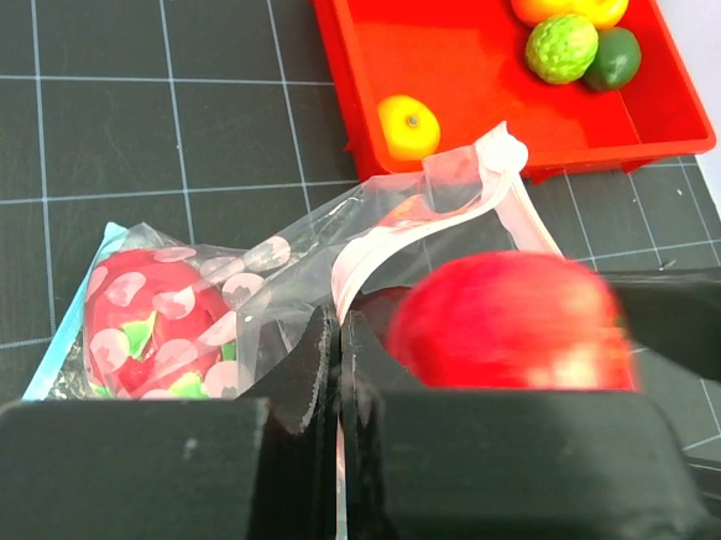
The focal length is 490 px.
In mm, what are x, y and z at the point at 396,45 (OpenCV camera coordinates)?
(39, -245, 523)

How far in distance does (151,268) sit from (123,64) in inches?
9.00

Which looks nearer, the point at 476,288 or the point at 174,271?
the point at 476,288

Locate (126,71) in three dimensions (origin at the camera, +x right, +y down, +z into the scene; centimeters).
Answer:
(-20.4, -17.3, 41.3)

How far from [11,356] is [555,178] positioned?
0.545 meters

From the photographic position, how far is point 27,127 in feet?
1.220

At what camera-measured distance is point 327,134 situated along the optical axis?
1.533 feet

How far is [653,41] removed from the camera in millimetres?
584

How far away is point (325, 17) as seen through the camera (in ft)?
1.513

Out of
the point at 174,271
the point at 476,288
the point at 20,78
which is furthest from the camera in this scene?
the point at 20,78

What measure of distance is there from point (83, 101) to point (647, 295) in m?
0.425

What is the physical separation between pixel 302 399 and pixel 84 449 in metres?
0.050

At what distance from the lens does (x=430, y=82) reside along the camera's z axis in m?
0.526

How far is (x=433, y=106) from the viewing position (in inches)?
20.36

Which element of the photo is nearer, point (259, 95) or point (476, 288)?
point (476, 288)

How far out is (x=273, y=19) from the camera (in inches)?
18.95

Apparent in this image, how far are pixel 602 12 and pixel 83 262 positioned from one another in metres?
0.630

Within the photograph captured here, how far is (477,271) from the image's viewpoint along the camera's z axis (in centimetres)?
16.3

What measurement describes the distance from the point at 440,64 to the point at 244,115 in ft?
0.772

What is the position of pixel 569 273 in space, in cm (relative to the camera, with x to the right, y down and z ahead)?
(6.6, 0.1, 15.4)

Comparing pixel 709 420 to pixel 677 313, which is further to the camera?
pixel 709 420

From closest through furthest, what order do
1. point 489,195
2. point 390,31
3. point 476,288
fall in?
point 476,288
point 489,195
point 390,31

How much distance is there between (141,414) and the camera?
0.033 metres
